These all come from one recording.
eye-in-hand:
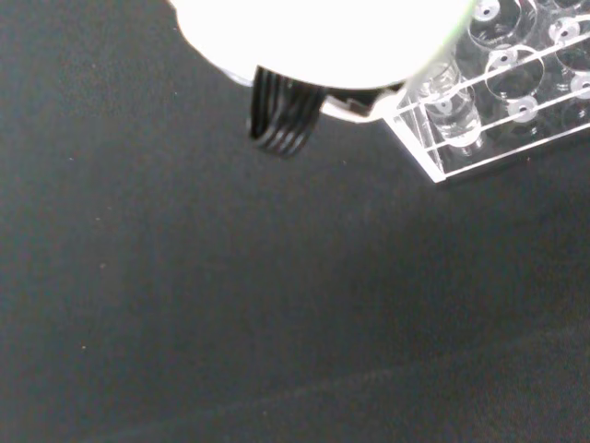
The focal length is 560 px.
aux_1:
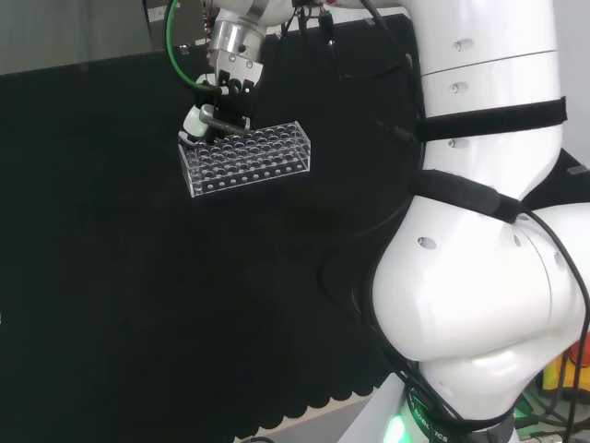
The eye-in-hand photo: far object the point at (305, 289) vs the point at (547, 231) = the point at (305, 289)
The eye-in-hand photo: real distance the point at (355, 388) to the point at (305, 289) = 4.9 cm
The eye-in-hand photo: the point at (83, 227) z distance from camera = 33.2 cm
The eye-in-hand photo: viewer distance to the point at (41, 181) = 35.5 cm
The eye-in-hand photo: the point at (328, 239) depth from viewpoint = 26.4 cm
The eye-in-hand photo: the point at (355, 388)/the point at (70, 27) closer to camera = the point at (355, 388)
